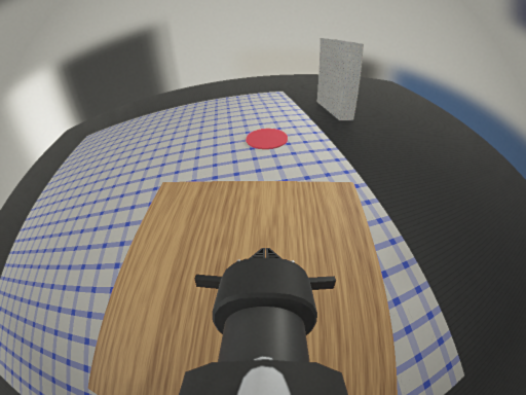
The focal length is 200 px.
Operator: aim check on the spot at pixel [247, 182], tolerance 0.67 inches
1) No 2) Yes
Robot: 1) No
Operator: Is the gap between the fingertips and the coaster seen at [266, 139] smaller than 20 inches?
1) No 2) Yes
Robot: 2) Yes
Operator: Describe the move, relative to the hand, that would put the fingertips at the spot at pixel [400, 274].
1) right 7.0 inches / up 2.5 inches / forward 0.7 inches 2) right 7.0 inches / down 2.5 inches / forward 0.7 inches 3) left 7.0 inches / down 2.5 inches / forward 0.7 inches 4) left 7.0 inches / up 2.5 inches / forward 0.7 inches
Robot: 2) right 7.0 inches / down 2.5 inches / forward 0.7 inches
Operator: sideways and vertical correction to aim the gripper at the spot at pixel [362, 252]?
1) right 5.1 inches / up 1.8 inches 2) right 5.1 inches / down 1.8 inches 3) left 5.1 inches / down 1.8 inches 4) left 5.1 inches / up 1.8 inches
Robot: 2) right 5.1 inches / down 1.8 inches
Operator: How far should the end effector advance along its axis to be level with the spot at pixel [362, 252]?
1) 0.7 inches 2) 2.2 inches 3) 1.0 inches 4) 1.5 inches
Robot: 2) 2.2 inches
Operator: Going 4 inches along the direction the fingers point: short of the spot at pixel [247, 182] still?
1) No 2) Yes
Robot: 2) Yes
